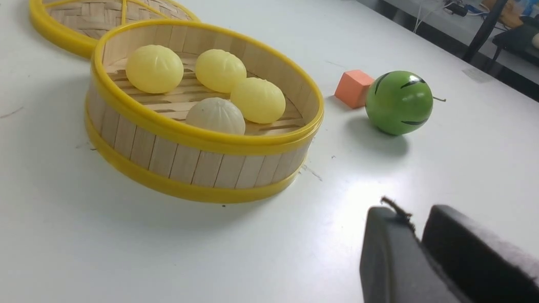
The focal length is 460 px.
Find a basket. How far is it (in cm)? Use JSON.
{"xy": [196, 163], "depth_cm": 36.3}
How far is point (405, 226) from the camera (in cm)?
10.2
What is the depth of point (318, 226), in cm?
40.0
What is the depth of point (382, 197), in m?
0.46
